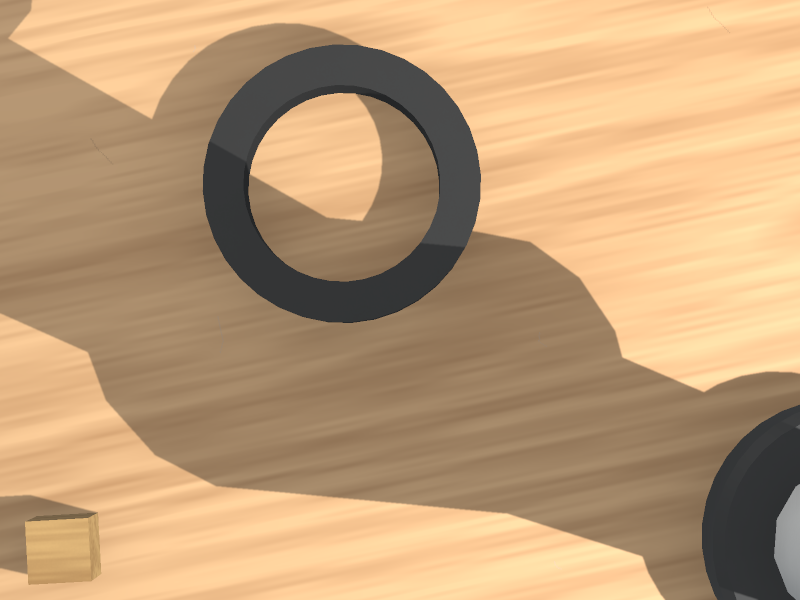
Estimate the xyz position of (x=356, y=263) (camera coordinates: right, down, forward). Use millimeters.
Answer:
(-17, -15, 773)

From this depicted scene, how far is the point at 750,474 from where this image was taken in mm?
736

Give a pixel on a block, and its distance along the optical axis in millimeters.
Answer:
(63, 548), 747 millimeters

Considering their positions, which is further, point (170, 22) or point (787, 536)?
point (170, 22)

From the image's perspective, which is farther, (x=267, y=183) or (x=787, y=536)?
(x=267, y=183)

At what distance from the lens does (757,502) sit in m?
0.735

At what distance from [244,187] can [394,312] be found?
76 mm

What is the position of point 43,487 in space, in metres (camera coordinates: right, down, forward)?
(-0.141, 0.074, 0.772)

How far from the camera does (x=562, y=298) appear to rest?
2.535ft

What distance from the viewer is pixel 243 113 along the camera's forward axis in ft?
2.463

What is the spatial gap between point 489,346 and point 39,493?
0.616 feet

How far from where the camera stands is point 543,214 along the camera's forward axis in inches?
30.45

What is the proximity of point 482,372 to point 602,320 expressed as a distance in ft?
0.170

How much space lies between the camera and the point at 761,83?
0.774 metres

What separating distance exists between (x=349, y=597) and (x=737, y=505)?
157mm

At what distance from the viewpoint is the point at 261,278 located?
2.458ft

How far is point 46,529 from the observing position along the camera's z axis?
747 millimetres
